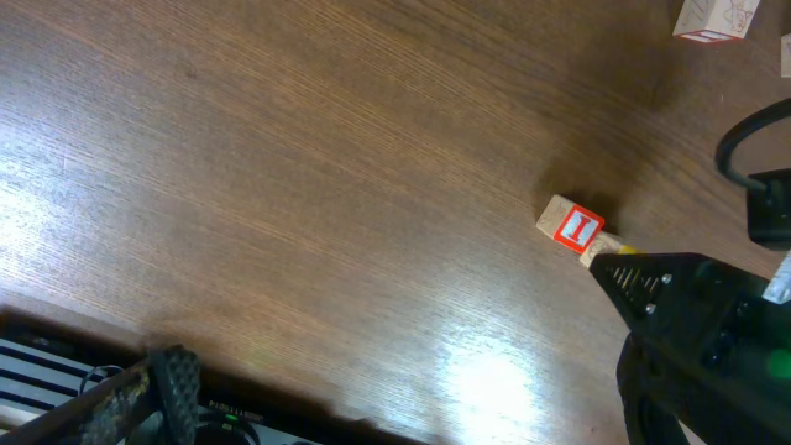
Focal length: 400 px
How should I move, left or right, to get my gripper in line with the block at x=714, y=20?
Right.
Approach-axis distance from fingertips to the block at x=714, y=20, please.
21.9 centimeters.
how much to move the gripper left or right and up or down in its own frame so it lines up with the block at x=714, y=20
Right: 20.7 centimeters, up: 7.7 centimeters.
